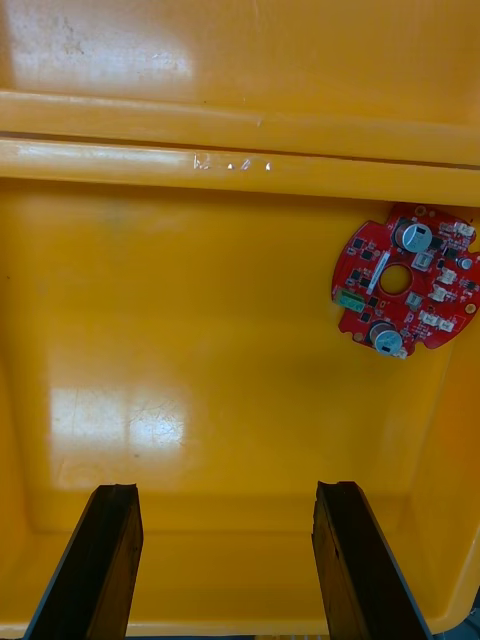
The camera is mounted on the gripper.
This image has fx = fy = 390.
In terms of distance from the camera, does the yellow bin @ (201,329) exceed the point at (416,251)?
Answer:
Yes
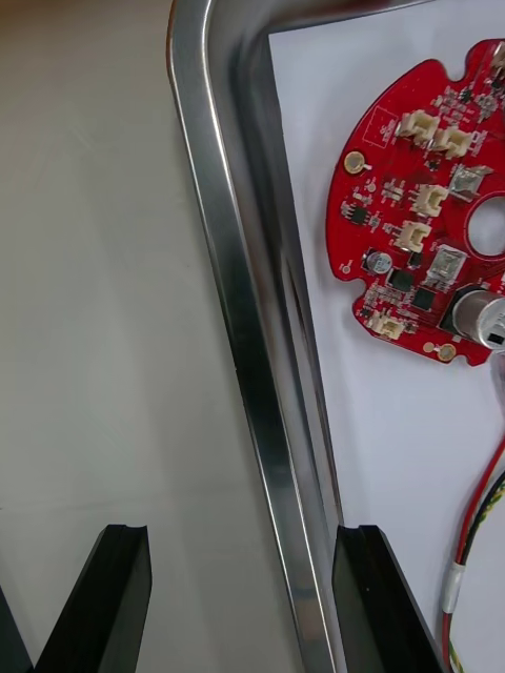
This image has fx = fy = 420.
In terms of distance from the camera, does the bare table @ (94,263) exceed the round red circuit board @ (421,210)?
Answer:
Yes
